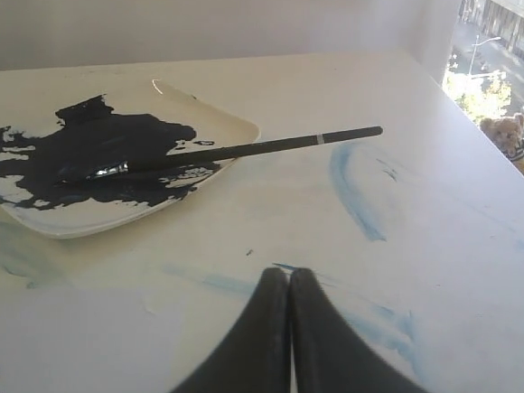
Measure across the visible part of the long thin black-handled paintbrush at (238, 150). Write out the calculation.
Real size ≈ 33.4 cm
Edge pixels: (59, 177), (382, 130)
Size in pixels = sqrt((382 - 59)^2 + (177 - 130)^2) = 326 px
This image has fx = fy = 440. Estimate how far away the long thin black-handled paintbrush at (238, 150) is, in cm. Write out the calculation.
Distance = focal length * real size / size in pixels = 440 * 33.4 / 326 = 45.1 cm
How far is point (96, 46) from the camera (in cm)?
74.5
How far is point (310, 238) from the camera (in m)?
0.358
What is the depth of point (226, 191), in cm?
41.5
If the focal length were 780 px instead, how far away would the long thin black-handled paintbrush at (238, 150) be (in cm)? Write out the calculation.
Distance = focal length * real size / size in pixels = 780 * 33.4 / 326 = 79.9 cm
